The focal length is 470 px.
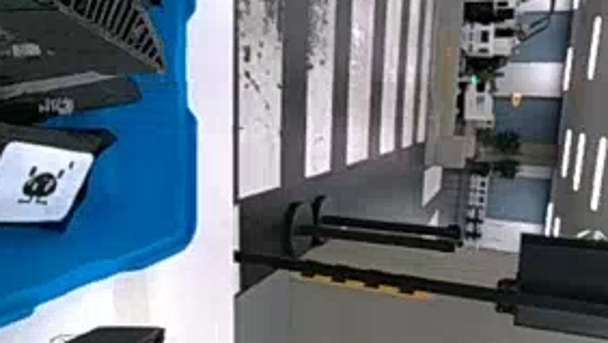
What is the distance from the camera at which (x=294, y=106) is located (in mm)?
2542

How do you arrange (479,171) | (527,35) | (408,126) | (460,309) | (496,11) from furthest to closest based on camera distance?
(479,171)
(527,35)
(496,11)
(408,126)
(460,309)

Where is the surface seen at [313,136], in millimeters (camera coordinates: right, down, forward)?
(61, -203, 2827)

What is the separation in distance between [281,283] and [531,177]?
10726 mm

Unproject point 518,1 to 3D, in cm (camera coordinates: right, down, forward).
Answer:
(444.7, -353.2, 960.2)

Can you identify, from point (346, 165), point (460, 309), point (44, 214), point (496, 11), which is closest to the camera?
point (44, 214)

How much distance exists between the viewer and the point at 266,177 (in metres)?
2.312

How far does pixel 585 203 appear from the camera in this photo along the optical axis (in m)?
7.930

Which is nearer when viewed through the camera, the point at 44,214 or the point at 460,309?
the point at 44,214

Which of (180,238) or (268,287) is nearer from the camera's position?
(180,238)

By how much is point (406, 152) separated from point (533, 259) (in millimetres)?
3902

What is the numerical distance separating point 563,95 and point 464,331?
10606 mm

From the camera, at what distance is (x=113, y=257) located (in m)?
0.347

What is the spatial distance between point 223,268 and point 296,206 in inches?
79.81

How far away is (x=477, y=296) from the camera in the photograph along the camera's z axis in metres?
1.524

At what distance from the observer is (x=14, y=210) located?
31.2 cm

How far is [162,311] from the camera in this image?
1.658 ft

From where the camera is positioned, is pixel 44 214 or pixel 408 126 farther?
pixel 408 126

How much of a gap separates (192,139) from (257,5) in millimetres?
1849

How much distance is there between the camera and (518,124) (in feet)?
37.896

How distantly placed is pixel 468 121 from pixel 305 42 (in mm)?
7398

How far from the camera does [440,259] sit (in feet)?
8.937

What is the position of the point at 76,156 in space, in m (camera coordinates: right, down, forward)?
(-0.157, -0.010, 0.333)
